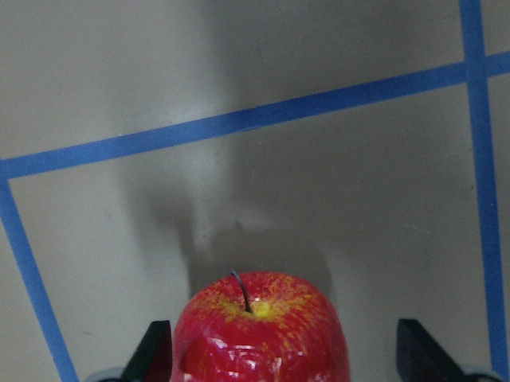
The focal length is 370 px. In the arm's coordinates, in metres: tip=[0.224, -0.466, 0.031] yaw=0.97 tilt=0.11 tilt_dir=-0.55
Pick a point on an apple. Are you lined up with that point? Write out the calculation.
Apple: at (257, 326)
Going straight down, the gripper lands at: (285, 324)
Gap right in the image ~ -0.012 m
Gap up in the image ~ 0.011 m
Image right, in the arm's axes = (cos(yaw), sin(yaw)) = (cos(0.97), sin(0.97)) = (0.565, 0.825)
Image up, in the arm's axes = (-sin(yaw), cos(yaw)) = (-0.825, 0.565)
Move = gap right * image right + gap up * image up = -0.012 * (0.565, 0.825) + 0.011 * (-0.825, 0.565) = (-0.016, -0.004) m
Target = tip + move = (0.224, -0.466) + (-0.016, -0.004) = (0.208, -0.470) m
Distance to move = sqrt((-0.016)**2 + (-0.004)**2) = 0.016 m
Lined up (within 0.02 m)? 0.016 < 0.02, so yes
